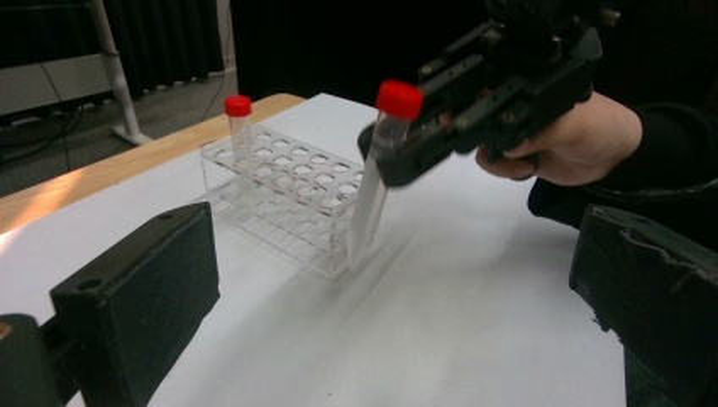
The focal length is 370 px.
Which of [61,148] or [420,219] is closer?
[420,219]

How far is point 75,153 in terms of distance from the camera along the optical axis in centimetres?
159.4

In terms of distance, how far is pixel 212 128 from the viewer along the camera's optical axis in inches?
22.88

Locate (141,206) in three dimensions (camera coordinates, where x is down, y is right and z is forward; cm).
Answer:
(0.2, -22.4, 37.6)

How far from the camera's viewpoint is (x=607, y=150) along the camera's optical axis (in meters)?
0.24

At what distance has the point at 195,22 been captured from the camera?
2.22 metres

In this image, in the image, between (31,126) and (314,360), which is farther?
(31,126)

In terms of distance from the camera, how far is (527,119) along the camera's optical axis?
18.6cm

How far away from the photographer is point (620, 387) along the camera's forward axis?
0.26 meters

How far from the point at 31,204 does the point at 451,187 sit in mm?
472

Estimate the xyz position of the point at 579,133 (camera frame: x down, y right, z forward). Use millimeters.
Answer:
(-43, 132, 219)

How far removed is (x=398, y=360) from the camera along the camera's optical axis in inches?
10.29

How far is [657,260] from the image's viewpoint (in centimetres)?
6.8

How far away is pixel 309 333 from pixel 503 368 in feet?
0.47

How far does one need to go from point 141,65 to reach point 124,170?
6.586 ft

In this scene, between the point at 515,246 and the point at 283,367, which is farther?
the point at 515,246

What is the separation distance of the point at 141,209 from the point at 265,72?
1280mm
